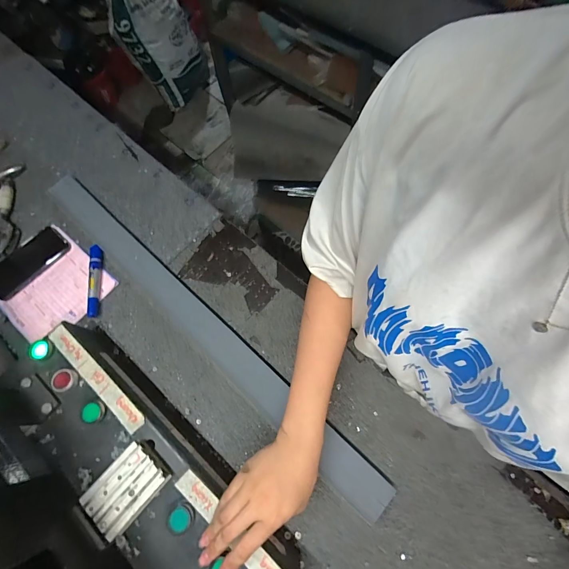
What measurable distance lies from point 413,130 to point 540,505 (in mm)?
509

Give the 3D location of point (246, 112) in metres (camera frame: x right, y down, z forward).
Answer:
(-0.145, -0.660, 1.231)

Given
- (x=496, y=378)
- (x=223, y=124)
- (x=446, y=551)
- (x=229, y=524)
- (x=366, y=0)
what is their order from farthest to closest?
(x=223, y=124) → (x=366, y=0) → (x=446, y=551) → (x=229, y=524) → (x=496, y=378)

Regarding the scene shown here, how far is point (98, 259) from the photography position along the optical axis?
0.572 m

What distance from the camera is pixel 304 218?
1688 mm

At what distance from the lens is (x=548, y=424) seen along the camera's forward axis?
0.222m

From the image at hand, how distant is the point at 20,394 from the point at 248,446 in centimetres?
30.6

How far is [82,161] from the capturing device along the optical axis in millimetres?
676

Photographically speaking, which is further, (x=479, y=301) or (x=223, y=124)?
(x=223, y=124)

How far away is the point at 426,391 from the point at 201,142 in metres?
1.793

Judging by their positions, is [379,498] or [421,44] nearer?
[421,44]

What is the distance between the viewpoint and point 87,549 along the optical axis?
345 millimetres

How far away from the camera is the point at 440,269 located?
0.763 feet

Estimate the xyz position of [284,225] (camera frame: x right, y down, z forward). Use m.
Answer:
(-0.001, -0.315, 1.697)

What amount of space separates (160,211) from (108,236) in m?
0.106

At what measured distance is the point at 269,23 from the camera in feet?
2.865

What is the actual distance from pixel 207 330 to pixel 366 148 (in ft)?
1.209

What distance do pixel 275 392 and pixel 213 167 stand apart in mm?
1552

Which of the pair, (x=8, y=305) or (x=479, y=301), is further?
(x=8, y=305)

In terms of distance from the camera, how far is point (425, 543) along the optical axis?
1.348ft

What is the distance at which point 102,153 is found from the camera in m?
0.682

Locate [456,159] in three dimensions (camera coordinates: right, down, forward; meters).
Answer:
(0.112, -0.081, 0.208)

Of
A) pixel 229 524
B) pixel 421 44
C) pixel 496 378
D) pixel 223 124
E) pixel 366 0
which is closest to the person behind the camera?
pixel 421 44
